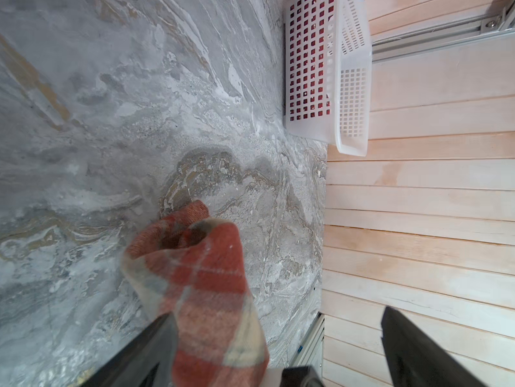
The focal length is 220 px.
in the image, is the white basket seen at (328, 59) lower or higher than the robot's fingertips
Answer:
Higher
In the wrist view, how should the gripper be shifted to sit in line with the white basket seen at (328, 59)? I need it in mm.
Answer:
Right 68mm, up 112mm
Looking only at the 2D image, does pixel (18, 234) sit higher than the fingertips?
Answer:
Yes
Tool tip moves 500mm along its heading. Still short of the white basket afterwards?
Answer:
No
